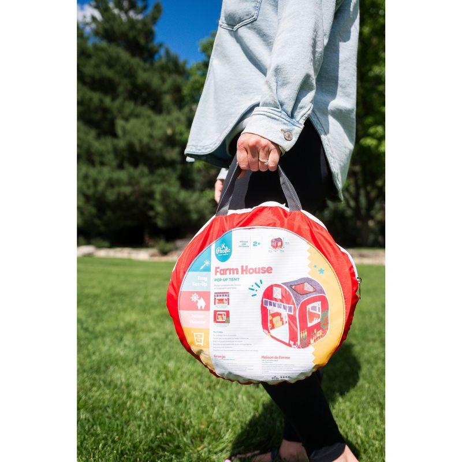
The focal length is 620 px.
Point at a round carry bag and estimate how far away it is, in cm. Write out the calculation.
Position in the image: (262, 292)
Edges: (243, 382), (281, 169)
Apparent size = sqrt((281 - 243)**2 + (382 - 169)**2) = 216 px
Physical size ~ 42.5 cm
Depth = focal length * physical size / apparent size = 620 * 42.5 / 216 = 122.0 cm
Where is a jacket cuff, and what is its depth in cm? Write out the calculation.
Position in the image: (274, 126)
Edges: (250, 117), (299, 136)
Apparent size = sqrt((299 - 250)**2 + (136 - 117)**2) = 53 px
Physical size ~ 10.4 cm
Depth = focal length * physical size / apparent size = 620 * 10.4 / 53 = 121.7 cm
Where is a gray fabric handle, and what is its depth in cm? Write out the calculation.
Position in the image: (231, 188)
Edges: (223, 191), (296, 193)
Apparent size = sqrt((296 - 223)**2 + (193 - 191)**2) = 73 px
Physical size ~ 15.2 cm
Depth = focal length * physical size / apparent size = 620 * 15.2 / 73 = 129.1 cm
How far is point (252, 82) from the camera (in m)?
1.335
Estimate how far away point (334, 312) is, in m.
1.189
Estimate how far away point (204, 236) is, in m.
1.274
